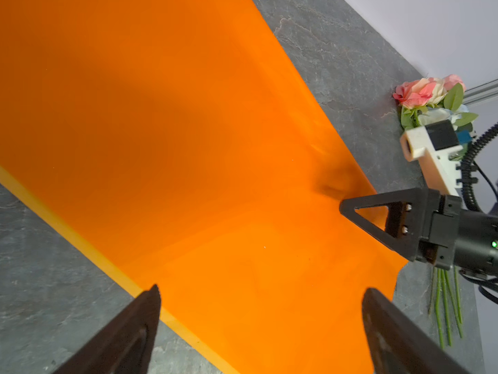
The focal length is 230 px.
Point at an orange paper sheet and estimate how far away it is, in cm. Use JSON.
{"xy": [119, 88], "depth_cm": 19.5}
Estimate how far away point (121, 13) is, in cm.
20.6
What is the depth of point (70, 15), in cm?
18.4
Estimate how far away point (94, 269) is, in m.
0.166
